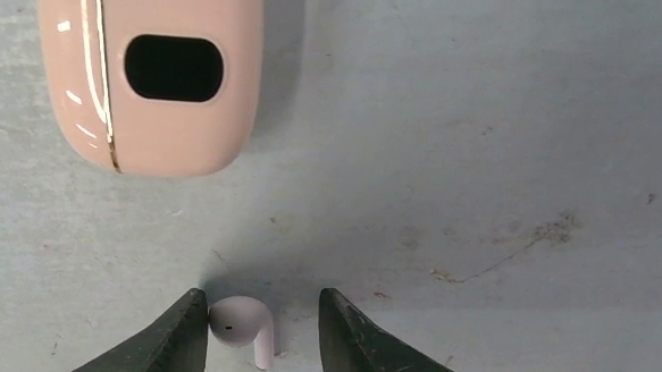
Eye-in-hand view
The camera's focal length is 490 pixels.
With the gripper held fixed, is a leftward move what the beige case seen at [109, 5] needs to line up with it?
no
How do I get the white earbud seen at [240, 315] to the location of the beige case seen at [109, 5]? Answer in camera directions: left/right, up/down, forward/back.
left by 0.021 metres, up by 0.066 metres, back by 0.063 metres
